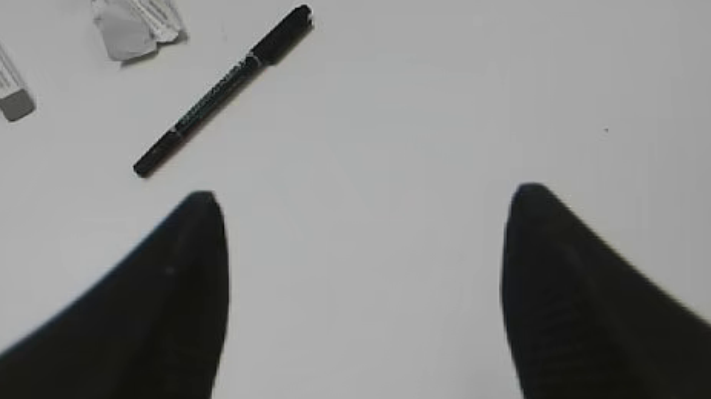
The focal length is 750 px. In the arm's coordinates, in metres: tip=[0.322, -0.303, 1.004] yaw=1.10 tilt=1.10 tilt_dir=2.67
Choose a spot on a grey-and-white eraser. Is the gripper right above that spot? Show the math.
Grey-and-white eraser: pixel (14, 102)
Spot straight below the gripper: below the image
Gap right in the image ≈ -0.186 m
Gap up in the image ≈ 0.195 m
Image right, in the arm's axes = (cos(yaw), sin(yaw)) = (cos(1.10), sin(1.10)) = (0.454, 0.891)
Image up, in the arm's axes = (-sin(yaw), cos(yaw)) = (-0.891, 0.454)
Move = gap right × image right + gap up × image up = -0.186 × (0.454, 0.891) + 0.195 × (-0.891, 0.454) = (-0.258, -0.077) m
Target = tip + move = (0.322, -0.303) + (-0.258, -0.077) = (0.064, -0.380) m
Distance to move = √((-0.258)² + (-0.077)²) = 0.269 m
Lined up (within 0.02 m)? 0.269 ≥ 0.02, so no
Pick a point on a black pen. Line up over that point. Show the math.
Black pen: pixel (271, 49)
Spot straight below the gripper: below the image
Gap right in the image ≈ -0.053 m
Gap up in the image ≈ 0.229 m
Image right, in the arm's axes = (cos(yaw), sin(yaw)) = (cos(1.10), sin(1.10)) = (0.454, 0.891)
Image up, in the arm's axes = (-sin(yaw), cos(yaw)) = (-0.891, 0.454)
Move = gap right × image right + gap up × image up = -0.053 × (0.454, 0.891) + 0.229 × (-0.891, 0.454) = (-0.228, 0.057) m
Target = tip + move = (0.322, -0.303) + (-0.228, 0.057) = (0.094, -0.246) m
Distance to move = √((-0.228)² + 0.057²) = 0.235 m
Lined up to begin with (within 0.02 m)? 0.235 ≥ 0.02, so no
